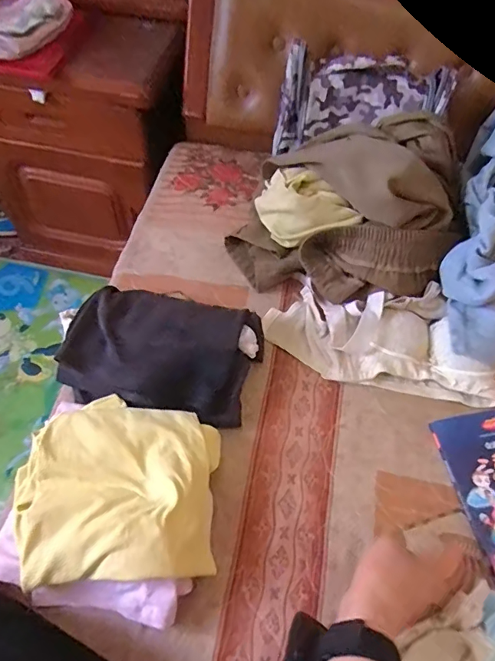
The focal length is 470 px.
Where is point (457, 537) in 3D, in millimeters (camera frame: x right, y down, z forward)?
(238, 234, 534)

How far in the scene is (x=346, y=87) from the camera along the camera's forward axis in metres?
0.721

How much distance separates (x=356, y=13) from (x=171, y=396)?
2.253 ft

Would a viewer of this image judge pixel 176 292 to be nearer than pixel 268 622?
No

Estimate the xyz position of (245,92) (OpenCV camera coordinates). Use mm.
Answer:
(-4, -443, 876)

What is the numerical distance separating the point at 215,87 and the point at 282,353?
0.531m

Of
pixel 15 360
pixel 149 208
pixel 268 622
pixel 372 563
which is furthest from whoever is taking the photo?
pixel 15 360

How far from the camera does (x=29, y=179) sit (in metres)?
1.163

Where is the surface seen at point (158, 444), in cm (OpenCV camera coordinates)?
(-9.9, 12.7, 52.5)

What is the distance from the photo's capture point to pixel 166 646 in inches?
18.88

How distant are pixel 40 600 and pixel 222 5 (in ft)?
2.935

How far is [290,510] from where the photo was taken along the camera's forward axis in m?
0.550

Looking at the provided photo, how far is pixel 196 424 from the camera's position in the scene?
55.6 cm

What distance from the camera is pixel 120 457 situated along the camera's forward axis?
51.8 cm

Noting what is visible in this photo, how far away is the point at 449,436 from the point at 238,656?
0.349 meters

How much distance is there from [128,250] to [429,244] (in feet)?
1.533

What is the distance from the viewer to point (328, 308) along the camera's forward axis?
2.217ft

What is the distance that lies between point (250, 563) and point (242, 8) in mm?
836

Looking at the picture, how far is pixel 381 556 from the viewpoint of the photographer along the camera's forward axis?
0.404 meters

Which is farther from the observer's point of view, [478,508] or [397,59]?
[397,59]

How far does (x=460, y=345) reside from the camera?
61.6cm

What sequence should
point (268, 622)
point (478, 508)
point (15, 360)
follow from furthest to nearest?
point (15, 360)
point (478, 508)
point (268, 622)
